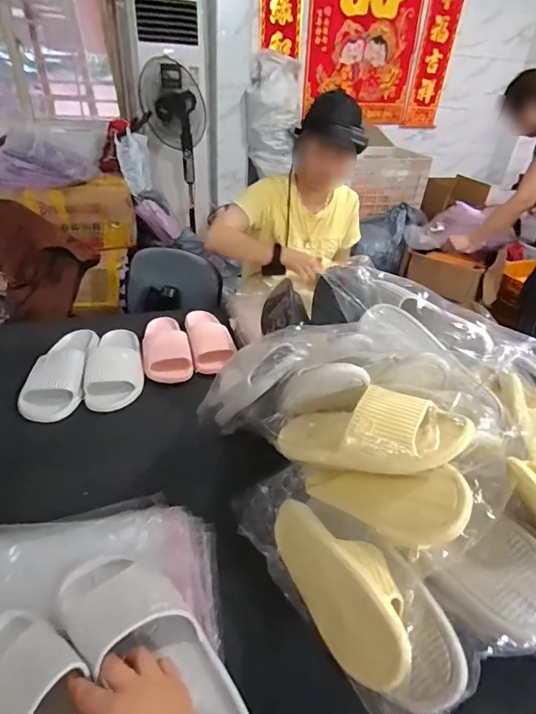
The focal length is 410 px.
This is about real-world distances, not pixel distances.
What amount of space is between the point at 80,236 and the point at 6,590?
2173 millimetres

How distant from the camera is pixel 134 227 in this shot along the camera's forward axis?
250.5 centimetres

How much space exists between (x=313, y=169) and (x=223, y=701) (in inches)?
45.30

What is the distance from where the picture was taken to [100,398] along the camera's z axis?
82.1cm

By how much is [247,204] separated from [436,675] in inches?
43.72

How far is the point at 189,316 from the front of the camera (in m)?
1.057

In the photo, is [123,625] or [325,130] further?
[325,130]

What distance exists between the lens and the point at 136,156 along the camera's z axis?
245.1 cm

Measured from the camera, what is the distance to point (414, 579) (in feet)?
1.437

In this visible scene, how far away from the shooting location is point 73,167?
2.141m

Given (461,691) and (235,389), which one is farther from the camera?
(235,389)

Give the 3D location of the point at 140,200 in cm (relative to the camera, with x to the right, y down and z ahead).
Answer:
(-82.5, -101.3, 264.4)

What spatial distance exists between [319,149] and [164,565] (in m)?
1.040

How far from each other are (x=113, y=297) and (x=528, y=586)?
227.2 centimetres

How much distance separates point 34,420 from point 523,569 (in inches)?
30.72

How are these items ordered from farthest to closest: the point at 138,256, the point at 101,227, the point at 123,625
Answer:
the point at 101,227 > the point at 138,256 > the point at 123,625

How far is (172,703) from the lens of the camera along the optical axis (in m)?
0.356

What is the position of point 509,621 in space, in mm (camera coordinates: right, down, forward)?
(234, 256, 396)

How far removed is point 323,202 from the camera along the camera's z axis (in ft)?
4.120

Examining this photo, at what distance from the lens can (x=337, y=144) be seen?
3.535ft

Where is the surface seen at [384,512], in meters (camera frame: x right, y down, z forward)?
(0.136, 0.182, 0.479)

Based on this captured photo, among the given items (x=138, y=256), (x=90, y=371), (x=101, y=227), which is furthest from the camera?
(x=101, y=227)

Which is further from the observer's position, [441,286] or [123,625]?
[441,286]
